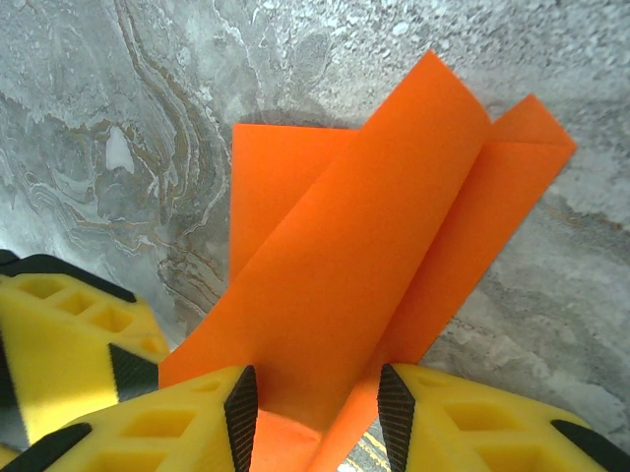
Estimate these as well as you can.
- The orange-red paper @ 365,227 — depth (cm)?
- 7.7 centimeters
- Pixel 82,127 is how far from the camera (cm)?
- 16.7 centimeters
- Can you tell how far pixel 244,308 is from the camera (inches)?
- 3.5 inches
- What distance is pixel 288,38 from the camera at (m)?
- 0.097 meters
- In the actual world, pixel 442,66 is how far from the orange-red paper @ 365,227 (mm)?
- 34 millimeters
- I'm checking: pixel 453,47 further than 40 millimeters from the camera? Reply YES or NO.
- YES
